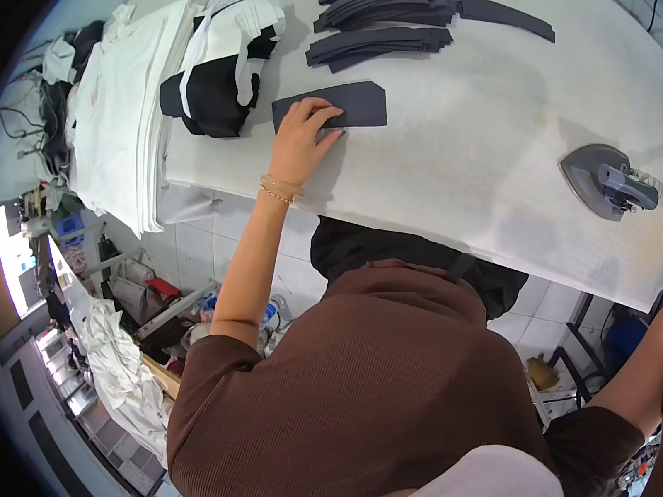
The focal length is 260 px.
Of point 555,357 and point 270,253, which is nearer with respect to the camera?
point 270,253

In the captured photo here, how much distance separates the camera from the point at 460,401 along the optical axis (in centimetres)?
14.9

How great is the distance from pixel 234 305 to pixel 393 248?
0.26m

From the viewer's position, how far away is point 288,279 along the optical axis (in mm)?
1382

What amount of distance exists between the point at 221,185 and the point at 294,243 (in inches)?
33.87

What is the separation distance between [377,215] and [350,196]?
0.168ft

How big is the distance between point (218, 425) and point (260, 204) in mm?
267

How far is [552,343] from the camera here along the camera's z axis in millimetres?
1055

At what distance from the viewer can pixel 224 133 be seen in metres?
0.39

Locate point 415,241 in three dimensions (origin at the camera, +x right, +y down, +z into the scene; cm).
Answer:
(13.3, -1.1, 39.0)

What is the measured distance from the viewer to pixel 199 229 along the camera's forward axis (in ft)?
4.93

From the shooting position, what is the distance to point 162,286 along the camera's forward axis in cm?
169.7

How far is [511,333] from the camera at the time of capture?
3.664 feet

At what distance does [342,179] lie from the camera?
38.6cm

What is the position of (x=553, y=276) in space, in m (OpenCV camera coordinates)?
(0.395, 0.053, 0.326)

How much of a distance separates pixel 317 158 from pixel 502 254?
32.7cm

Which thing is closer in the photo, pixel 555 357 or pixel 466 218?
pixel 466 218

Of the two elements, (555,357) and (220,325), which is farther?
(555,357)

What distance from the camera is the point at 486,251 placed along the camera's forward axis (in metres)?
0.36

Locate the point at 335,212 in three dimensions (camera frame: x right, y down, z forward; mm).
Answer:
(6, -58, 408)

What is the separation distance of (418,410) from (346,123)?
14.43 inches
